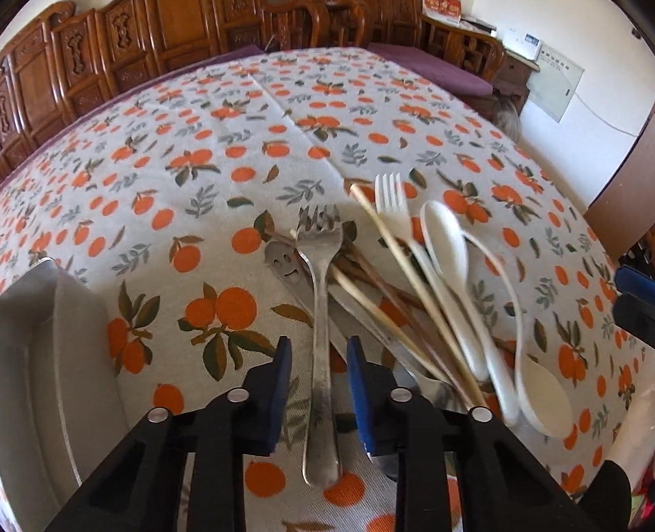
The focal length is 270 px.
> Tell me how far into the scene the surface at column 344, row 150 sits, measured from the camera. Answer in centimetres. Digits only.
23.1
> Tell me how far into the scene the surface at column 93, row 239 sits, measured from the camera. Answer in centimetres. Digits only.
16.8
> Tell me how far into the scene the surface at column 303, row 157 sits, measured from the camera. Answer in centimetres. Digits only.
22.2
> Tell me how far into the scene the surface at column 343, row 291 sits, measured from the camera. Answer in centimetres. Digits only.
15.6
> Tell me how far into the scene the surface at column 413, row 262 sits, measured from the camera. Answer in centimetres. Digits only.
17.0
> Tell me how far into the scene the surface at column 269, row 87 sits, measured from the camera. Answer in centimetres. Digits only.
31.3
